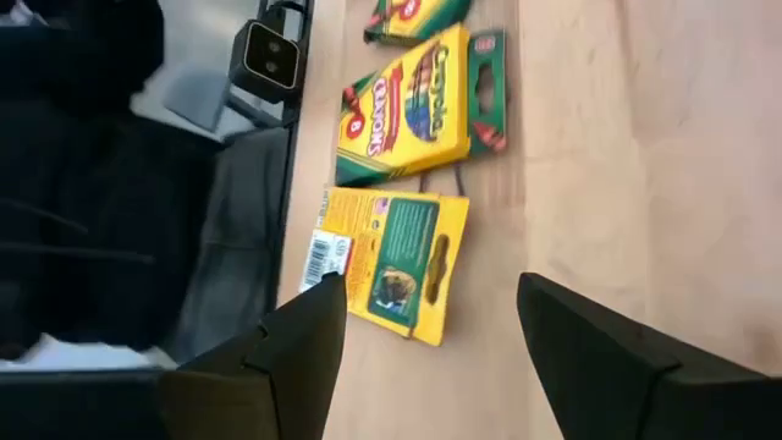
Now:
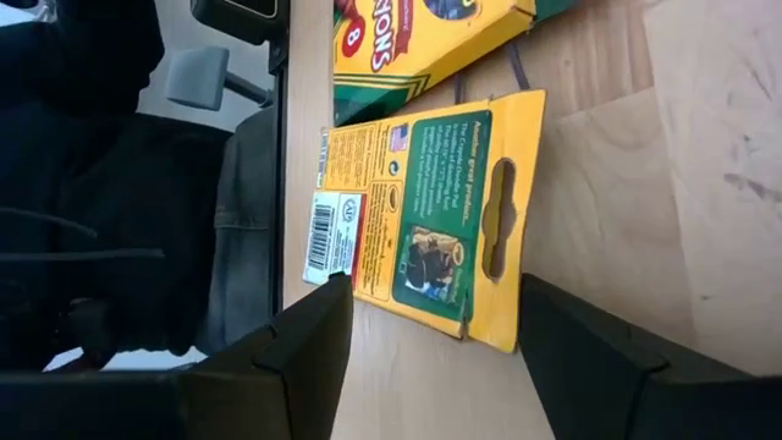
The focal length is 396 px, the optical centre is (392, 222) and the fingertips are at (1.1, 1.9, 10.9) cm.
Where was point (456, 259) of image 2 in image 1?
[410, 289]
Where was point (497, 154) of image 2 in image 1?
[440, 230]
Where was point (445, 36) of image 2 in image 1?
[417, 149]
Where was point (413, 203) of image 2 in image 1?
[386, 250]
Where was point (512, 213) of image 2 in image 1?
[445, 267]
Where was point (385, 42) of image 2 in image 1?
[378, 138]
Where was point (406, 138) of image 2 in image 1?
[386, 207]
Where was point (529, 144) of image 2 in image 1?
[458, 229]
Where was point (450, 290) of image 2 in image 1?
[405, 308]
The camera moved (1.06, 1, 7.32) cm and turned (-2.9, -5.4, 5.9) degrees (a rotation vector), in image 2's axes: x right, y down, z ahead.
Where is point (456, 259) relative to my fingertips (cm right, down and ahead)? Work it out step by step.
In image 1: (410, 289)
Lens distortion: small
Corrected for the turn = (410, 289) rotated by (2.9, 5.4, -5.9) degrees = (453, 265)
Shift in y = 265 - 259 = 6 px, too small to triangulate
Estimated depth ≈ 11.7 cm
Right of the camera = (x - centre x) · depth / focal length = (456 - 392) · 11.7 / 396 = 1.9 cm
Down from the camera = (y - centre y) · depth / focal length = (259 - 222) · 11.7 / 396 = 1.1 cm
Offset = (right, down, depth) - fingertips = (1.9, 1.1, 11.7) - (1.1, 1.9, 10.9) = (0.8, -0.8, 0.8) cm
Between the fingers? maybe
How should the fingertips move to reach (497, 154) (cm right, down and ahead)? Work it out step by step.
In image 1: (440, 230)
Lens distortion: small
Corrected for the turn = (440, 230) rotated by (2.9, 5.4, -5.9) degrees = (478, 203)
Shift in y = 203 - 154 = 49 px
Pixels from centre = 203 - 222 = -19 px
Depth = (focal length · move down - pixels from centre · move ahead) / shift = (396 · 1 - (-19) · 7.32) / 49 = (396 - (-139.08)) / 49 = 535.08 / 49 = 10.9 cm
Right of the camera = (x - centre x) · depth / focal length = (497 - 392) · 10.9 / 396 = 2.9 cm
Down from the camera = (y - centre y) · depth / focal length = (154 - 222) · 10.9 / 396 = -1.9 cm
Offset = (right, down, depth) - fingertips = (2.9, -1.9, 10.9) - (1.1, 1.9, 10.9) = (1.8, -3.8, 0.0) cm
Between the fingers? no
